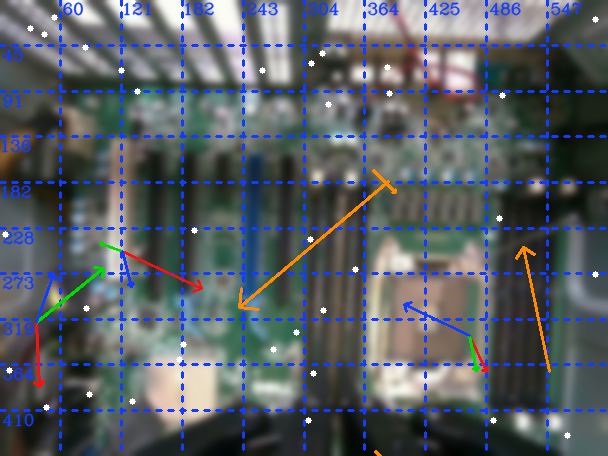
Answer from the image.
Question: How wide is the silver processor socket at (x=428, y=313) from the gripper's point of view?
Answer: 0.077 metres

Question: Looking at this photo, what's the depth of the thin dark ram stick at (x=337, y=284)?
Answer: 0.241 metres

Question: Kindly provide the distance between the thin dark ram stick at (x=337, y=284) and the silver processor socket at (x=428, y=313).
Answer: 0.064 metres

